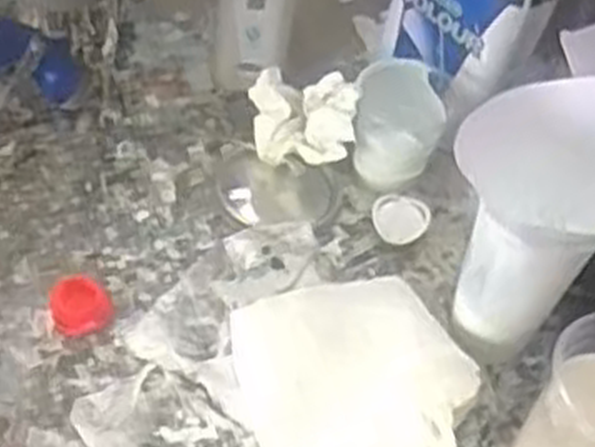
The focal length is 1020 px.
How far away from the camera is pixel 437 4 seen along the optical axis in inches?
31.07

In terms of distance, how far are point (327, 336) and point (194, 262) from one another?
12.3 centimetres

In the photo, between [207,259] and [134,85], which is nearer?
[207,259]

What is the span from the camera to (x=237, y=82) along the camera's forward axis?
861 mm

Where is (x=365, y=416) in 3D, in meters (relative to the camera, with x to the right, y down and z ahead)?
(0.042, 0.119, 0.631)

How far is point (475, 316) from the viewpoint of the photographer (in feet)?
2.241

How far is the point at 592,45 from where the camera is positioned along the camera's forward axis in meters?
0.680

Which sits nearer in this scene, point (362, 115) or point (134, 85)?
point (362, 115)

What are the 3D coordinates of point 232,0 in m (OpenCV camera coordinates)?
(-0.052, -0.175, 0.820)

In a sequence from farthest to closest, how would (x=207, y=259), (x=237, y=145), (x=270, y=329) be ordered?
(x=237, y=145), (x=207, y=259), (x=270, y=329)

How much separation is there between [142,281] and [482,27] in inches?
12.06

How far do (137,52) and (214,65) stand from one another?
75 mm

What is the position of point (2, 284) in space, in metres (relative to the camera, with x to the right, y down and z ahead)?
(-0.208, 0.042, 0.709)

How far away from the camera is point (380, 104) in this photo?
0.771 metres

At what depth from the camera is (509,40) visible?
76.9cm

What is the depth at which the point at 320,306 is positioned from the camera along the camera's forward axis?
0.683 meters

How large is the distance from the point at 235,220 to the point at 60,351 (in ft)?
0.567

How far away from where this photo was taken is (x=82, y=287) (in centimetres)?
69.2

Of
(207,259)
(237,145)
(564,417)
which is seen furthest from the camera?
(237,145)

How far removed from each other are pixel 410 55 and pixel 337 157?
12.2 cm

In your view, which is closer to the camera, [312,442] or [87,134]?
[312,442]

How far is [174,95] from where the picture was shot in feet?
2.818

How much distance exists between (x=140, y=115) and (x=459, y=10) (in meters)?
0.257
